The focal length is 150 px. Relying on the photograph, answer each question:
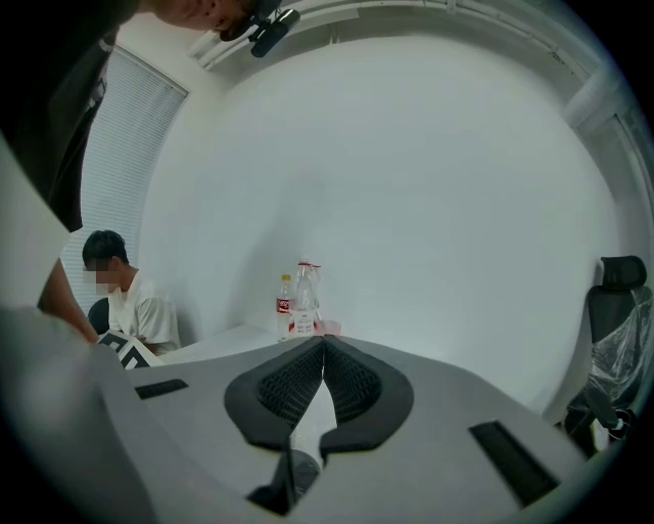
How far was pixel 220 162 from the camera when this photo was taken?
67.5 centimetres

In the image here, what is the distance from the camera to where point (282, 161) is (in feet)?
1.813

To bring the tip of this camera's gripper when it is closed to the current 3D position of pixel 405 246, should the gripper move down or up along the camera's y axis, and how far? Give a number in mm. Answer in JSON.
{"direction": "up", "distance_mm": 93}

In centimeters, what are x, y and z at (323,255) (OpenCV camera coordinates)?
(-0.9, -1.4, 49.1)

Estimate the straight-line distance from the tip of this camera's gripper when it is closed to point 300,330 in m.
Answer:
0.359

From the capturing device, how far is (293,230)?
0.523m

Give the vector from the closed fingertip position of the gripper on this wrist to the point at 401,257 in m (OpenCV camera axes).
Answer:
(0.225, -0.060, 0.318)

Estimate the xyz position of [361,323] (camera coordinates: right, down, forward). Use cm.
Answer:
(10.9, 19.9, 45.5)

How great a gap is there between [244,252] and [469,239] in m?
0.795

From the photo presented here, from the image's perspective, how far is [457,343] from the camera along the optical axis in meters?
0.366

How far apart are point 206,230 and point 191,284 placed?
0.324 meters

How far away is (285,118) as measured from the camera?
56.8cm

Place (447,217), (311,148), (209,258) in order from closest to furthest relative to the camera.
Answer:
(447,217)
(311,148)
(209,258)

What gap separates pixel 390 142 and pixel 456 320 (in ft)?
2.019

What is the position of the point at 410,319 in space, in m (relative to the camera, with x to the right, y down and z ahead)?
(0.252, 0.179, 0.413)

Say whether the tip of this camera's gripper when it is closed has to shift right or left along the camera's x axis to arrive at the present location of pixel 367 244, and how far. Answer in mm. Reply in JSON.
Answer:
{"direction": "right", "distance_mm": 130}

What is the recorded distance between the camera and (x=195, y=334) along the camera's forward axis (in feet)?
2.329

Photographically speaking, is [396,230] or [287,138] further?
[287,138]

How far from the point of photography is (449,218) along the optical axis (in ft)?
1.256

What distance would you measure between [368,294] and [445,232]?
0.970ft

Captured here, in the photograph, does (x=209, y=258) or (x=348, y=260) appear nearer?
(x=348, y=260)

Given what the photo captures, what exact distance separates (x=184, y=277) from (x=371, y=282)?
102.4cm

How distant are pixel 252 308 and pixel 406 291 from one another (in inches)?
22.11

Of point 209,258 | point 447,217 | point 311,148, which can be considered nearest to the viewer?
point 447,217

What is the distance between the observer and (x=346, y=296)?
0.468 metres

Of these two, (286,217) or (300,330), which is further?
(286,217)

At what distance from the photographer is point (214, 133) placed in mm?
730
